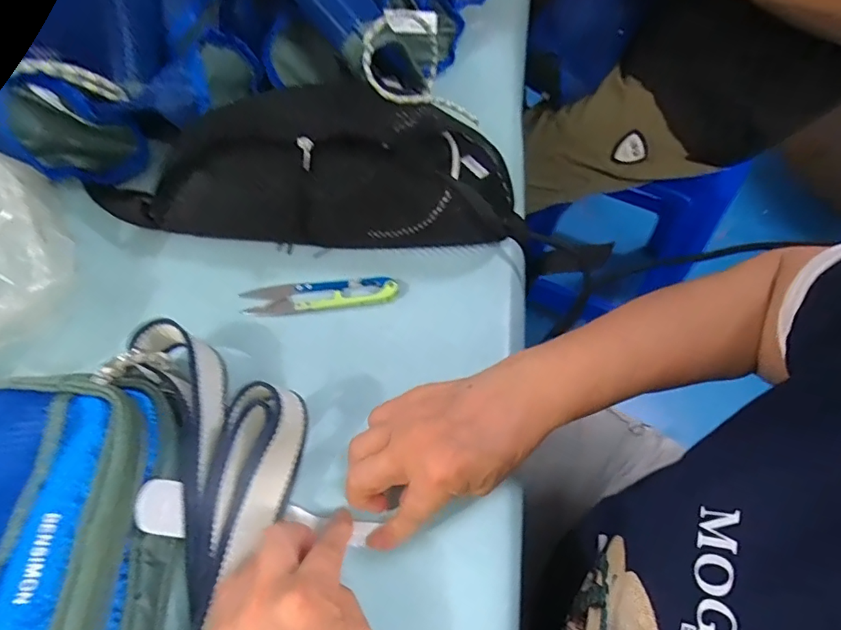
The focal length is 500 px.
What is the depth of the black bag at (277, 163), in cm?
39.7
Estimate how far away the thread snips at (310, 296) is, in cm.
39.0
